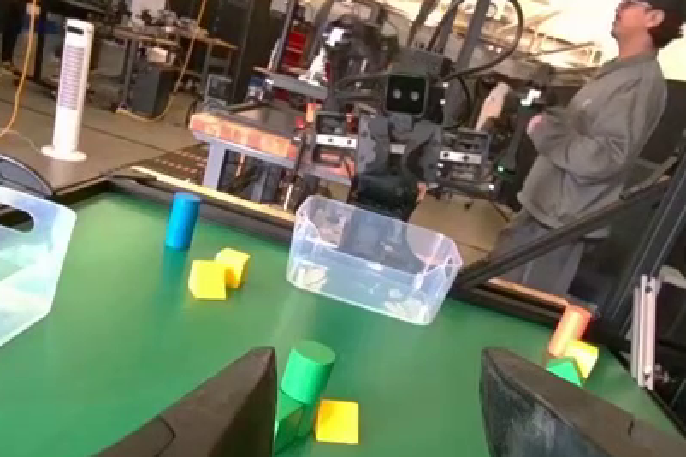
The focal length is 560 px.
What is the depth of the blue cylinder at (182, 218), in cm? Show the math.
Physical span ~ 6.5 cm
Endpoints: (176, 249), (188, 194)
Apparent span = sqrt((188 - 176)**2 + (249 - 194)**2) = 56 px
Depth = focal length * physical span / apparent span = 560 * 6.5 / 56 = 65.0 cm
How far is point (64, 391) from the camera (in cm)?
35.7
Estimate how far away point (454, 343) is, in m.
0.61
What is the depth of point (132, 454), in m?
0.06
